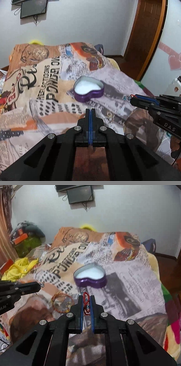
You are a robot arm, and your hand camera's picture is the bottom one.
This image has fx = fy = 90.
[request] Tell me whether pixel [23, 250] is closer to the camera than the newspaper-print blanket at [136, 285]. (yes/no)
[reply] no
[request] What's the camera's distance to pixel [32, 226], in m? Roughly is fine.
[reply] about 1.18 metres
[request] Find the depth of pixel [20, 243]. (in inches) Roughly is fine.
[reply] about 44 inches
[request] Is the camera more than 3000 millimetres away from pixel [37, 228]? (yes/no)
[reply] no
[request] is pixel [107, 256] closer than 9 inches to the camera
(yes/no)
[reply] no
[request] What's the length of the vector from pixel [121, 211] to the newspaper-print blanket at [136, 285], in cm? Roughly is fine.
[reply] about 136 centimetres
